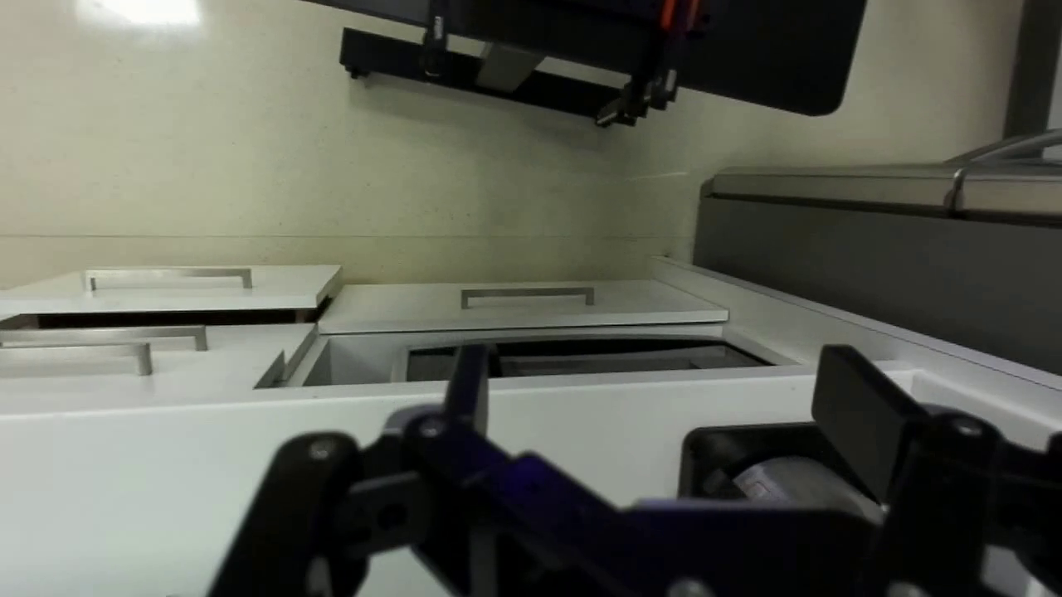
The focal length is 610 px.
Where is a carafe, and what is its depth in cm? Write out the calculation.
Location: (801, 484)
Edges: (742, 472), (864, 494)
Size in pixels = √((864 - 742)² + (494 - 472)²) = 124 px
Real size ≈ 11.4 cm
Distance from the camera = focal length · real size / size in pixels = 610 · 11.4 / 124 = 56.1 cm
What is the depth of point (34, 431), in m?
0.499
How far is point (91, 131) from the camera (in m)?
1.246
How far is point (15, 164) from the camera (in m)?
1.233
